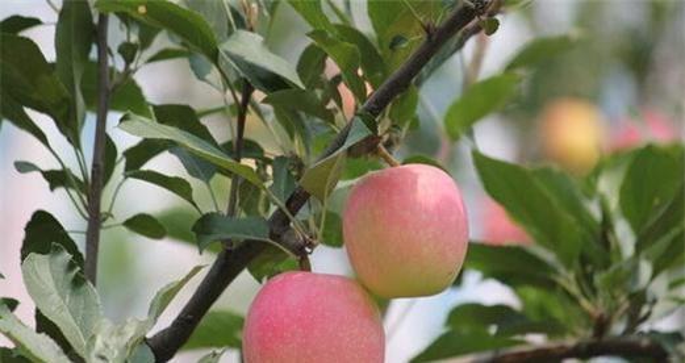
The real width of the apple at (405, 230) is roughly 7.5 cm.
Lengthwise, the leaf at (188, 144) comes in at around 8.6 cm.
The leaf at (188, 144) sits 114.8 cm from the camera.
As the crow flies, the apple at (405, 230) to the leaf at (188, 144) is 13.4 cm.
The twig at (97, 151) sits 131.2 cm from the camera.
